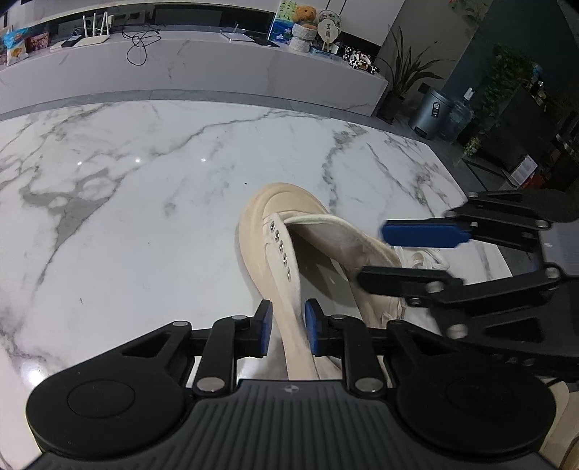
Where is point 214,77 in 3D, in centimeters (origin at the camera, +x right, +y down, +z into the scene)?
(-41.1, -88.8, 122.0)

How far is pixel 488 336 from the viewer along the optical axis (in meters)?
0.085

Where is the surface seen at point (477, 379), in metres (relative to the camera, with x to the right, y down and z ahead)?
(0.048, 0.035, 0.050)

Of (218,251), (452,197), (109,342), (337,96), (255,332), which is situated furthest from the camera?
(337,96)

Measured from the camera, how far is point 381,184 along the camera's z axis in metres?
0.449

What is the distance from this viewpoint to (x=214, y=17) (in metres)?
1.138

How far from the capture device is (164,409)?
46 mm

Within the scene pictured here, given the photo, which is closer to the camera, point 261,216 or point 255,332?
point 255,332

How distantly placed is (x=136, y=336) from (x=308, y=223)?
18.2cm

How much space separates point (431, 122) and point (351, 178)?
1865mm

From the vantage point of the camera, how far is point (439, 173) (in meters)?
0.575

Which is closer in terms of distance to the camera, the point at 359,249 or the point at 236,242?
the point at 359,249

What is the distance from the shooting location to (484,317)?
0.090 metres

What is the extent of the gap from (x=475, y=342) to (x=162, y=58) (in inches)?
60.72

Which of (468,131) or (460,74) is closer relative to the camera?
(460,74)

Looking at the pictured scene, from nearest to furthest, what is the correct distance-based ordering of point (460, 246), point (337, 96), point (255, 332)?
point (255, 332) → point (460, 246) → point (337, 96)

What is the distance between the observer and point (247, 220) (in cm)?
25.0

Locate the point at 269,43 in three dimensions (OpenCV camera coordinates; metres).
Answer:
(-0.121, -1.131, 1.226)

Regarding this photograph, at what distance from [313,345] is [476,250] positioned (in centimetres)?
48.8

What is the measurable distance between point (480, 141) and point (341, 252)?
8.816 ft

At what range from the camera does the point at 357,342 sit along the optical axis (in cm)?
8.5

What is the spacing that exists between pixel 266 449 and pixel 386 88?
6.753ft

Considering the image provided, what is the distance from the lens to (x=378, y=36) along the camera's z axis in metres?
1.384
